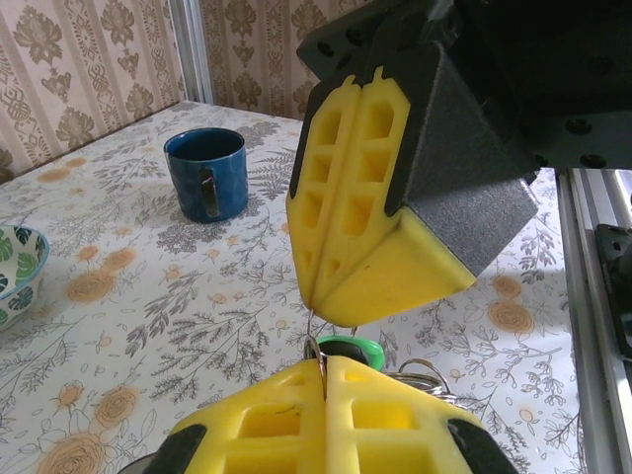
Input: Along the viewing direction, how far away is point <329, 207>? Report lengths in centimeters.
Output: 10.3 cm
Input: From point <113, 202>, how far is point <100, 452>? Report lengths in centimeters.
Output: 32.5 cm
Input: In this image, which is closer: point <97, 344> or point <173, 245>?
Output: Point <97, 344>
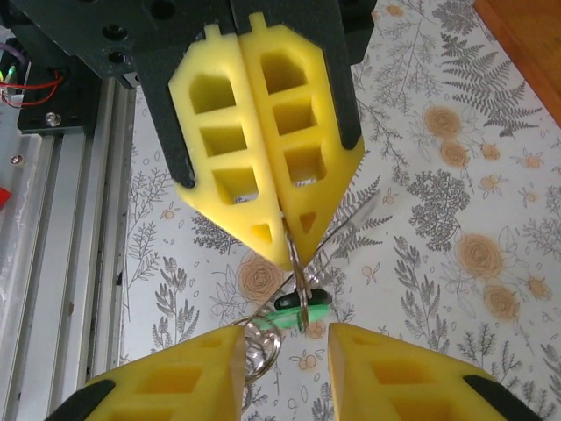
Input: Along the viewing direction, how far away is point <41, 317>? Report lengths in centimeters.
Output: 26.8 cm
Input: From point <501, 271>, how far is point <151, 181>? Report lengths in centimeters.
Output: 32.6 cm
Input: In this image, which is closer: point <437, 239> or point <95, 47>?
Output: Point <95, 47>
